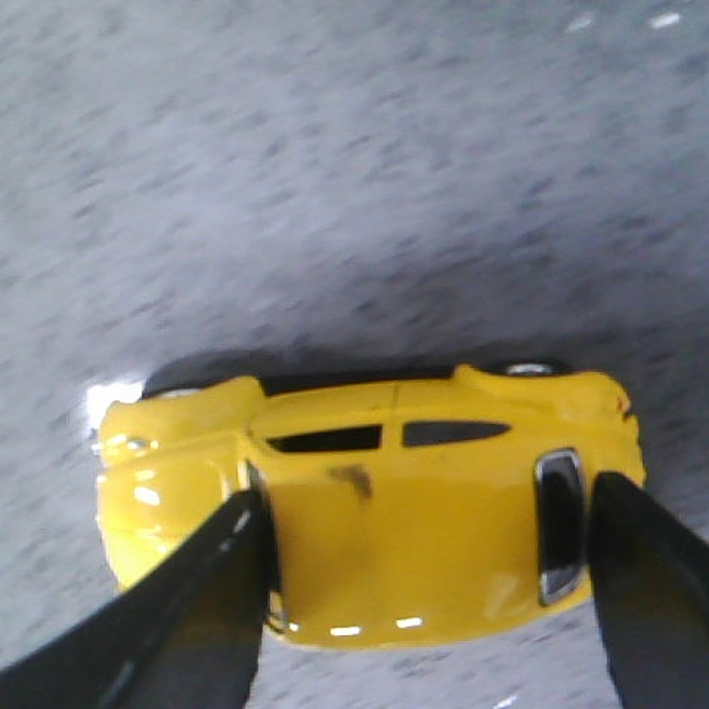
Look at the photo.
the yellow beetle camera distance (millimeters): 109
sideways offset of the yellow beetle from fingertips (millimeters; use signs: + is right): -2
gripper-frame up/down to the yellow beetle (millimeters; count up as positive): +10
